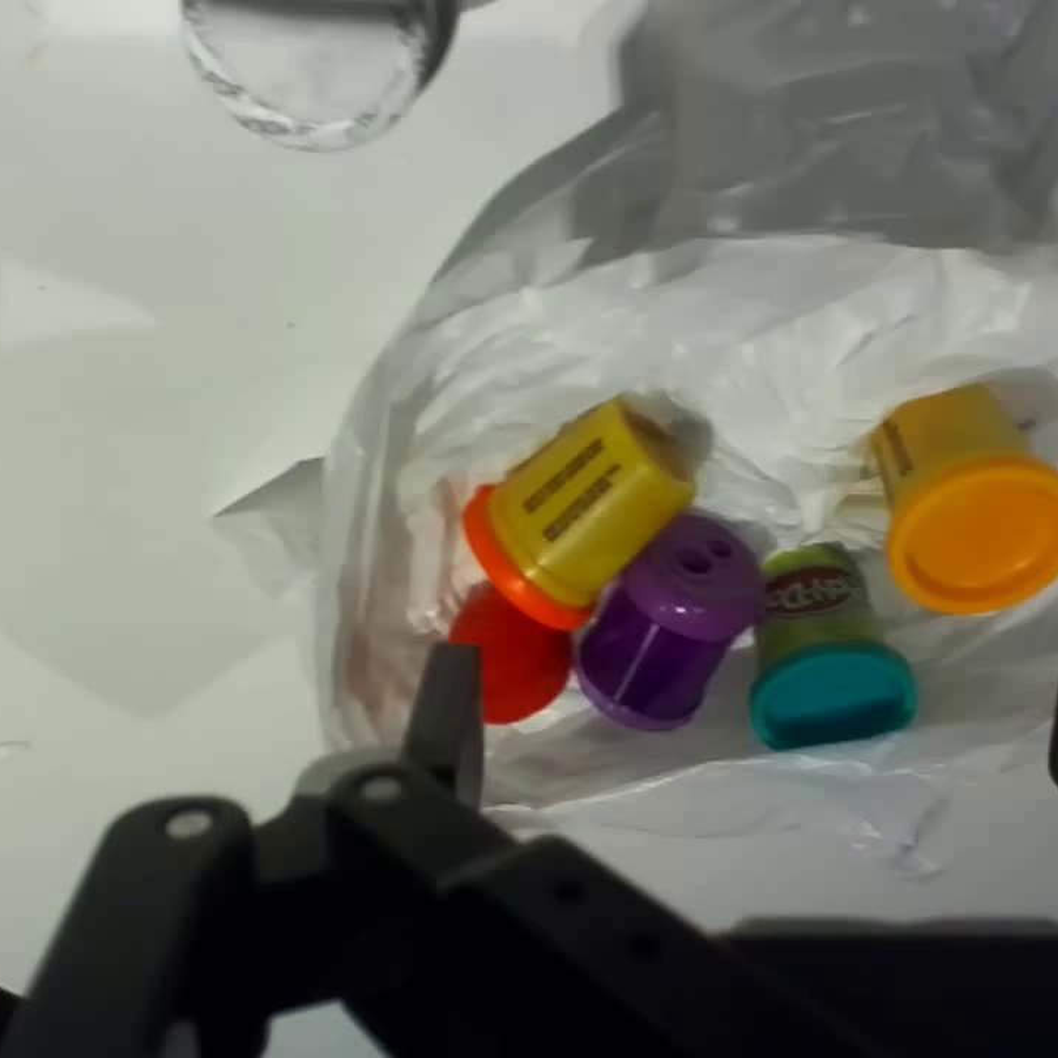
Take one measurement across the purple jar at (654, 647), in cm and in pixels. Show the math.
Actual span: about 7.2 cm
Opposite edges: (609, 716), (732, 528)
Span in the image = sqrt((732 - 609)^2 + (716 - 528)^2) = 225 px
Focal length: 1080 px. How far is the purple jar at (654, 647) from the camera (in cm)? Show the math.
Distance from the camera = focal length * actual span / span in the image = 1080 * 7.2 / 225 = 34.6 cm
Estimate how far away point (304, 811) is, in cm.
11.9
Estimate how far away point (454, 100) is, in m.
0.263
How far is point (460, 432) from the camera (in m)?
0.288
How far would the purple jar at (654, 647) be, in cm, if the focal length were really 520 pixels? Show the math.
Distance from the camera = focal length * actual span / span in the image = 520 * 7.2 / 225 = 16.6 cm
